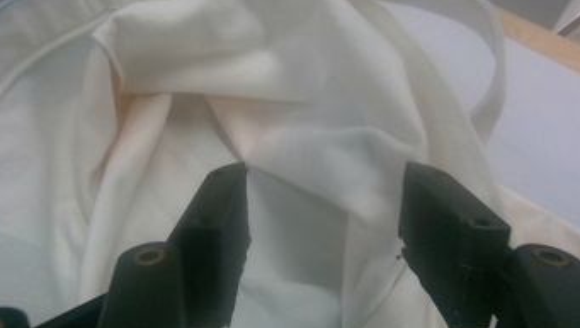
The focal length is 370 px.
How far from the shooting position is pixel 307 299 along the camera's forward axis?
0.18 metres

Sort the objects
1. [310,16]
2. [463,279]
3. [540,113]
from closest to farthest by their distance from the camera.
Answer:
[463,279]
[310,16]
[540,113]

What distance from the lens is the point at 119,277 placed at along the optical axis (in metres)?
0.06

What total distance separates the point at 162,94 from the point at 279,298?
140mm

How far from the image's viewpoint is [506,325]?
6.5 centimetres

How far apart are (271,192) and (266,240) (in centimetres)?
3.2

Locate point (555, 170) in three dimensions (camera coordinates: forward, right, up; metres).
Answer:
(0.257, 0.187, -0.005)

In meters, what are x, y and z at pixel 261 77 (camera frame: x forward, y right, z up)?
(0.228, -0.018, 0.053)

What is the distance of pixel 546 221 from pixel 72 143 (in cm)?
28.1

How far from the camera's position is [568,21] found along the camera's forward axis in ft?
5.01

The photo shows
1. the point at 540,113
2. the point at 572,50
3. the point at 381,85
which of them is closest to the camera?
the point at 381,85

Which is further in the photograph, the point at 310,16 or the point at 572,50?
the point at 572,50

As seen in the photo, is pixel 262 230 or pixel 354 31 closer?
pixel 354 31

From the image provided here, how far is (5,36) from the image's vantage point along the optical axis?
0.527ft

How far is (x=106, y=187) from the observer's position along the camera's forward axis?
0.19 metres

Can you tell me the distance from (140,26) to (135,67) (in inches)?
1.05

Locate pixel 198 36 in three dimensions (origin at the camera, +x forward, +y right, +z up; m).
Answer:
(0.206, -0.051, 0.071)

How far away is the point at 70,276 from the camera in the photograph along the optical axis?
178 millimetres

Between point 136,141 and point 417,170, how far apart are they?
16.2cm

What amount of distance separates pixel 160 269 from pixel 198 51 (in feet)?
0.58

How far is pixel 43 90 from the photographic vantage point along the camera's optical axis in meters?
0.18

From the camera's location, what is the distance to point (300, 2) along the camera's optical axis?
19.8 centimetres

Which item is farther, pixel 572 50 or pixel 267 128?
pixel 572 50
